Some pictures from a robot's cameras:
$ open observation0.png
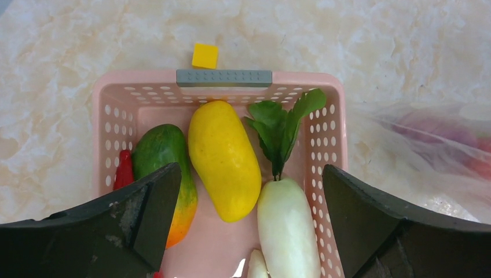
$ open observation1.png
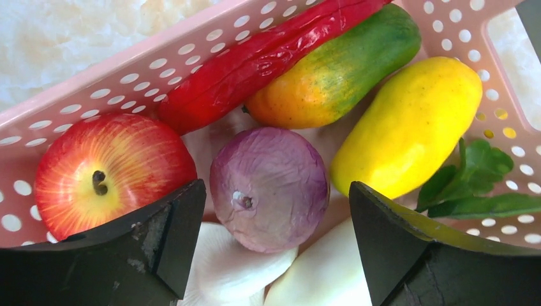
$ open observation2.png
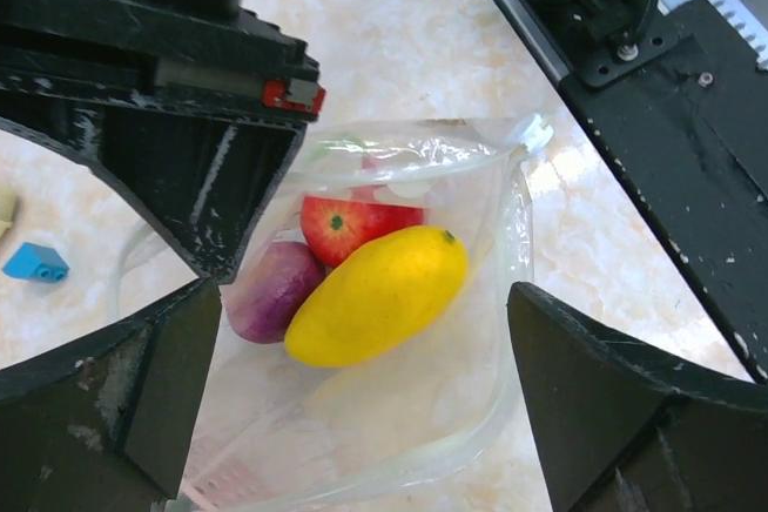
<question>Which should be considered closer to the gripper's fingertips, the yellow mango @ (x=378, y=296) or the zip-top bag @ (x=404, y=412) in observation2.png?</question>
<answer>The yellow mango</answer>
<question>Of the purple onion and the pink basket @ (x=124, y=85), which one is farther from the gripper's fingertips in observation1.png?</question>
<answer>The pink basket</answer>
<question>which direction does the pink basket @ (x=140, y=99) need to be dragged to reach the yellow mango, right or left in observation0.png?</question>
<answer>Right</answer>
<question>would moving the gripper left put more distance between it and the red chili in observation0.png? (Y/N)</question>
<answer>N</answer>
